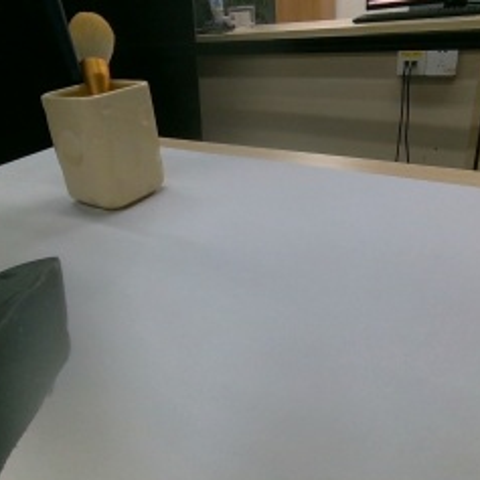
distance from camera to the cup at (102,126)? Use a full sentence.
The camera sees the cup at (102,126) at a depth of 385 millimeters.
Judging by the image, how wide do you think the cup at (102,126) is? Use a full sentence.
The estimated width of the cup at (102,126) is 96 millimeters.
